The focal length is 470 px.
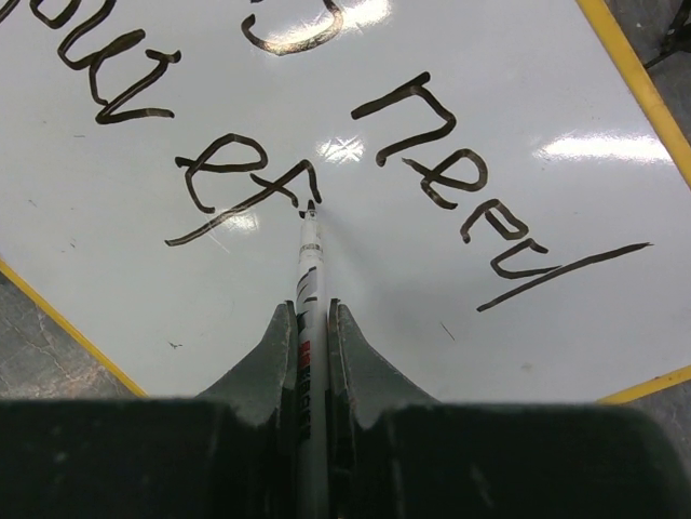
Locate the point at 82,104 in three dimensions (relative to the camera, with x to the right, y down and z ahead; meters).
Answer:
(-0.111, -0.065, 0.191)

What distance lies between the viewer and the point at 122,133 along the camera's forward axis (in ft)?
0.637

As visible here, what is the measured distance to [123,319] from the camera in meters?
0.241

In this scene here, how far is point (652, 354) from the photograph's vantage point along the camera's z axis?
0.662 feet

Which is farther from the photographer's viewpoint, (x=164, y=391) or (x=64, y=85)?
(x=164, y=391)

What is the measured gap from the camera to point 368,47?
0.165 metres

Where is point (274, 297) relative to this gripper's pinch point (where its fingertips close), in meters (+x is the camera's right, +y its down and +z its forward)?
(-0.025, 0.001, 0.070)

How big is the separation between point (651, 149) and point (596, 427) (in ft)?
0.546

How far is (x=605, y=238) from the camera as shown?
7.20 inches

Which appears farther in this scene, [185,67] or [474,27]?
[185,67]

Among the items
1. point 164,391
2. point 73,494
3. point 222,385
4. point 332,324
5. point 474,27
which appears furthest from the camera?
point 164,391

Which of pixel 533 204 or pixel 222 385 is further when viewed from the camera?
pixel 533 204

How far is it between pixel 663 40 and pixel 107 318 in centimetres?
52.0

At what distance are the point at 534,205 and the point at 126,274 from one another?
18.9 centimetres

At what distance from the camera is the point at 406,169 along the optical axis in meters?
0.182

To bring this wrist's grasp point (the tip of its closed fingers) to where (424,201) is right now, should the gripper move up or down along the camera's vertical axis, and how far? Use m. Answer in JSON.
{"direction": "up", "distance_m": 0.040}

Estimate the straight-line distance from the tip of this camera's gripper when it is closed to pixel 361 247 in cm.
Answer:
5.8

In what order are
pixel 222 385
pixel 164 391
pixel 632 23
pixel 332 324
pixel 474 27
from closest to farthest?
pixel 222 385 < pixel 332 324 < pixel 474 27 < pixel 164 391 < pixel 632 23

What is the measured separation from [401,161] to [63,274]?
18.1cm

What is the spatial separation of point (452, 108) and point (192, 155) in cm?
10.6

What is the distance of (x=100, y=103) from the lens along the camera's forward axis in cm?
18.9

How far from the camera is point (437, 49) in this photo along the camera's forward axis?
162 millimetres

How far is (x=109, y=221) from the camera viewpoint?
0.215 m

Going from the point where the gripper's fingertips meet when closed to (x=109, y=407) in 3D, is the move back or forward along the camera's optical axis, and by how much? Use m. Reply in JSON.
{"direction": "back", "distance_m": 0.116}

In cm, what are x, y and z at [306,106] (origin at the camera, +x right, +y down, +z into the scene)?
(-1.5, -5.8, 17.7)

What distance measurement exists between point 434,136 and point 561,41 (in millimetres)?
50

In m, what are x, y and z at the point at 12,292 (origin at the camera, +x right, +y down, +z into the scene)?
(-0.194, 0.019, 0.261)
